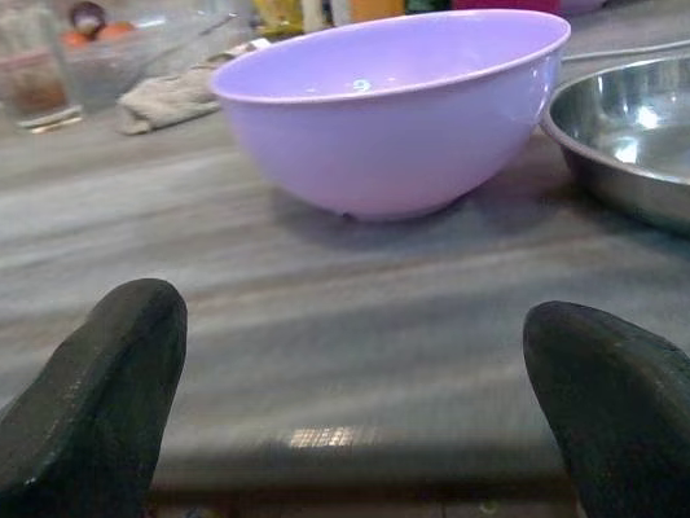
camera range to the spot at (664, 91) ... 23.9 cm.
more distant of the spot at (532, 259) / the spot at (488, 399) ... The spot at (532, 259).
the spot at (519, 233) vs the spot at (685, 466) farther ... The spot at (519, 233).
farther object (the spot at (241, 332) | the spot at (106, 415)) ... The spot at (241, 332).
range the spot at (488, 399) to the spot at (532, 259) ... 6.6 cm.
